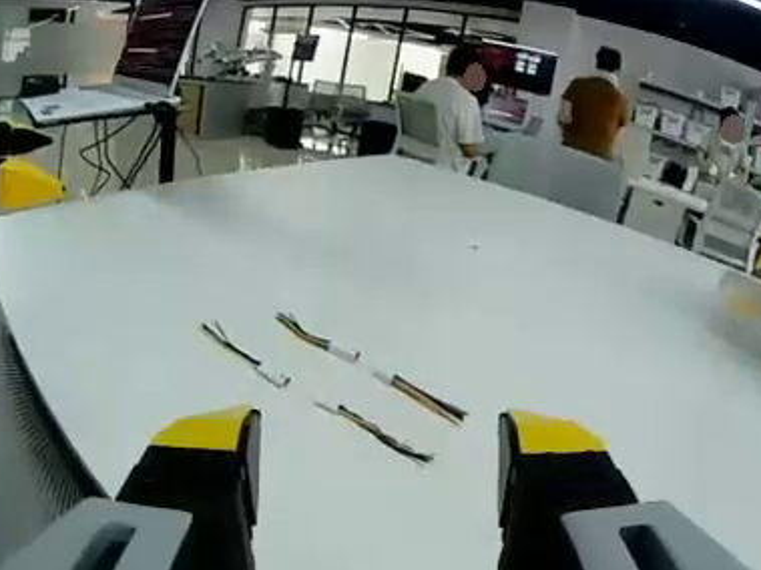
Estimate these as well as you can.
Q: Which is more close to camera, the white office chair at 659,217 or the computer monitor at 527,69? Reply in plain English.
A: For the white office chair at 659,217 versus the computer monitor at 527,69, closer to the camera is the white office chair.
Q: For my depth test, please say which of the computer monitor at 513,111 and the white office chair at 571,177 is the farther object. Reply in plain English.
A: As for the computer monitor at 513,111 and the white office chair at 571,177, the farther away is the computer monitor.
